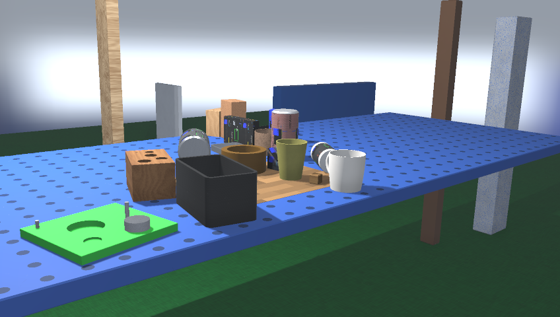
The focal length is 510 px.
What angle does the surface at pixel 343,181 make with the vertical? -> 6 deg.
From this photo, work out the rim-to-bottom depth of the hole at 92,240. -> 0.3 centimeters.
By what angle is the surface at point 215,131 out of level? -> 90 deg.
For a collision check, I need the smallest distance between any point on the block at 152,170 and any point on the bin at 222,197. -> 1.9 centimeters.
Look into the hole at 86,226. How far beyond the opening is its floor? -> 0.9 centimeters.
